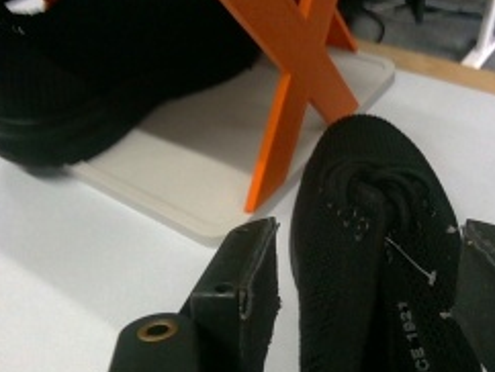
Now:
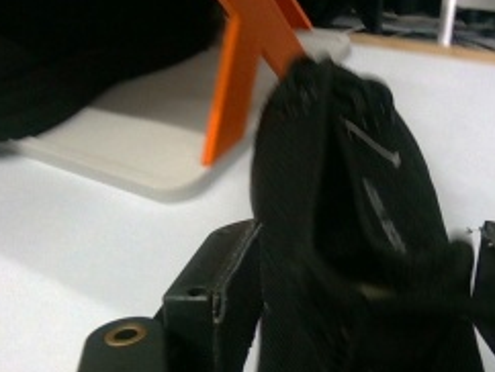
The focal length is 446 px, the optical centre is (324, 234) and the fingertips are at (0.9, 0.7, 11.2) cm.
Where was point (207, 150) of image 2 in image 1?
[250, 199]
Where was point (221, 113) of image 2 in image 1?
[267, 163]
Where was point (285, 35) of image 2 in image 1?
[333, 82]
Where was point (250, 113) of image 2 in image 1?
[295, 153]
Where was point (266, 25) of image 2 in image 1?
[316, 77]
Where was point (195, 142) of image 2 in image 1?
[238, 183]
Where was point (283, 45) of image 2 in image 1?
[330, 93]
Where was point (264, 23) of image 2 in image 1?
[314, 75]
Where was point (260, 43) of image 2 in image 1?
[309, 94]
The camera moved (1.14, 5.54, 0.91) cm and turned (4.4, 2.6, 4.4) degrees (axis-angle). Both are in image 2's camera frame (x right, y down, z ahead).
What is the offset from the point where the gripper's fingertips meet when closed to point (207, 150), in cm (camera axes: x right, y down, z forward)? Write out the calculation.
Same point in image 1: (250, 199)
Lens distortion: small
With the camera's turn undone = (250, 199) rotated by (-4.4, -2.6, -4.4) degrees = (228, 240)
Shift in y = 240 - 150 = 90 px
Pixels from centre = 240 - 234 = 6 px
Depth = (focal length * move down - pixels from centre * move ahead) / shift = (446 * 5.54 - 6 * 0.91) / 90 = (2470.84 - 5.46) / 90 = 2465.38 / 90 = 27.4 cm
Right of the camera = (x - centre x) * depth / focal length = (207 - 324) * 27.4 / 446 = -7.2 cm
Down from the camera = (y - centre y) * depth / focal length = (150 - 234) * 27.4 / 446 = -5.2 cm
Offset = (right, down, depth) - fingertips = (-7.2, -5.2, 27.4) - (0.9, 0.7, 11.2) = (-8.1, -5.9, 16.2) cm
Would closing now pinch that exact spot? no
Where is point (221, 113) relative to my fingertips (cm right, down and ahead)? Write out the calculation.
Same point in image 1: (267, 163)
Lens distortion: small
With the camera's turn undone = (267, 163) rotated by (-4.4, -2.6, -4.4) degrees = (243, 203)
Shift in y = 203 - 113 = 90 px
Pixels from centre = 203 - 234 = -31 px
Depth = (focal length * move down - pixels from centre * move ahead) / shift = (446 * 5.54 - (-31) * 0.91) / 90 = (2470.84 - (-28.21)) / 90 = 2499.05 / 90 = 27.8 cm
Right of the camera = (x - centre x) * depth / focal length = (221 - 324) * 27.8 / 446 = -6.4 cm
Down from the camera = (y - centre y) * depth / focal length = (113 - 234) * 27.8 / 446 = -7.5 cm
Offset = (right, down, depth) - fingertips = (-6.4, -7.5, 27.8) - (0.9, 0.7, 11.2) = (-7.3, -8.2, 16.6) cm
Would closing now pinch that exact spot? no
